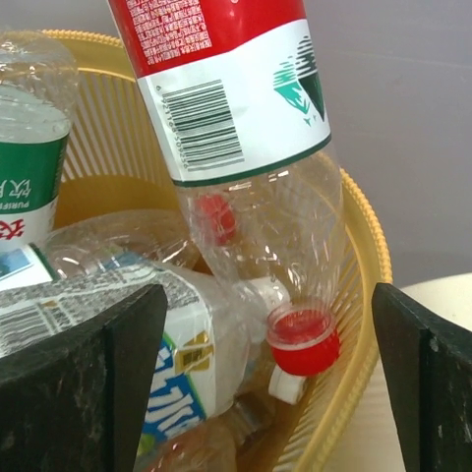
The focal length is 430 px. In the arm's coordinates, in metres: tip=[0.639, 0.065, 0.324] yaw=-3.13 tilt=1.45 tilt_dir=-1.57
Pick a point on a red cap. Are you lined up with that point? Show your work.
Red cap: pixel (302, 336)
Going straight down, the gripper lands at: (265, 316)
Error right in the image: about 0.015 m
Error up in the image: about -0.007 m
Image right, in the arm's axes = (cos(yaw), sin(yaw)) = (cos(-3.13), sin(-3.13)) = (-1.000, -0.012)
Image up, in the arm's axes = (-sin(yaw), cos(yaw)) = (0.012, -1.000)
Move = error right * image right + error up * image up = 0.015 * (-1.000, -0.012) + (-0.007) * (0.012, -1.000) = (-0.015, 0.007) m
Target = tip + move = (0.639, 0.065) + (-0.015, 0.007) = (0.624, 0.072) m
Distance to move = sqrt((-0.015)^2 + 0.007^2) = 0.017 m
Lined up (within 0.02 m)? 0.017 < 0.02, so yes
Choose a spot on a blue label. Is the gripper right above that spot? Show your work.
Blue label: pixel (174, 405)
Going straight down, the gripper lands at: (265, 316)
Error right in the image: about -0.031 m
Error up in the image: about -0.033 m
Image right, in the arm's axes = (cos(yaw), sin(yaw)) = (cos(-3.13), sin(-3.13)) = (-1.000, -0.012)
Image up, in the arm's axes = (-sin(yaw), cos(yaw)) = (0.012, -1.000)
Move = error right * image right + error up * image up = -0.031 * (-1.000, -0.012) + (-0.033) * (0.012, -1.000) = (0.031, 0.033) m
Target = tip + move = (0.639, 0.065) + (0.031, 0.033) = (0.670, 0.098) m
Distance to move = sqrt(0.031^2 + 0.033^2) = 0.045 m
Lined up (within 0.02 m)? 0.045 >= 0.02, so no
